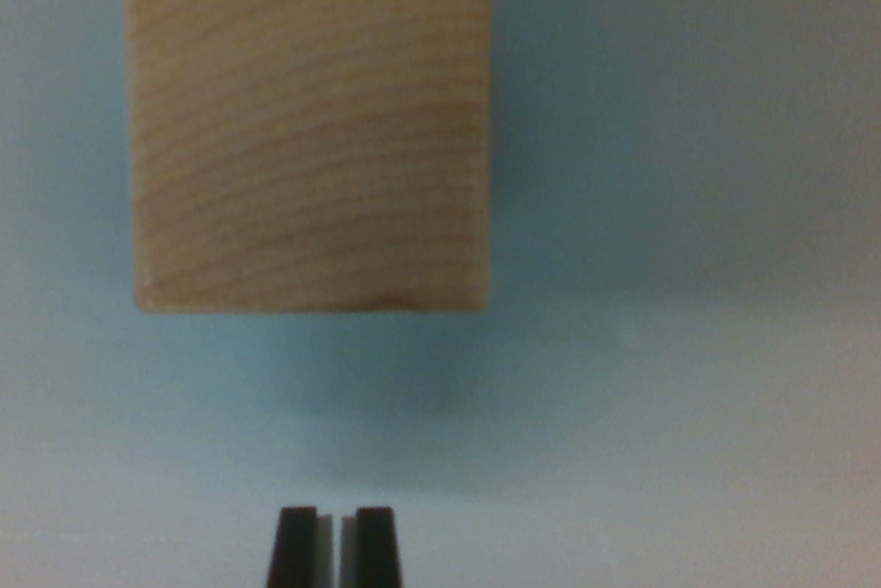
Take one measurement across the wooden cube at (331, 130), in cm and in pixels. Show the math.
Real size ≈ 4.3 cm
Opposite edges: (130, 132), (487, 129)
Size in pixels = √((487 − 130)² + (132 − 129)²) = 357 px
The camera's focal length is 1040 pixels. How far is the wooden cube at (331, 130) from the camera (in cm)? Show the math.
Distance from the camera = focal length × real size ÷ size in pixels = 1040 × 4.3 ÷ 357 = 12.5 cm
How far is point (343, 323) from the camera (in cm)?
17.1
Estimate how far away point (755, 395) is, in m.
0.173
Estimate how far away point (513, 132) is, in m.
0.167
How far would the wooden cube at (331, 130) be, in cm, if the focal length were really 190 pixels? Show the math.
Distance from the camera = focal length × real size ÷ size in pixels = 190 × 4.3 ÷ 357 = 2.3 cm
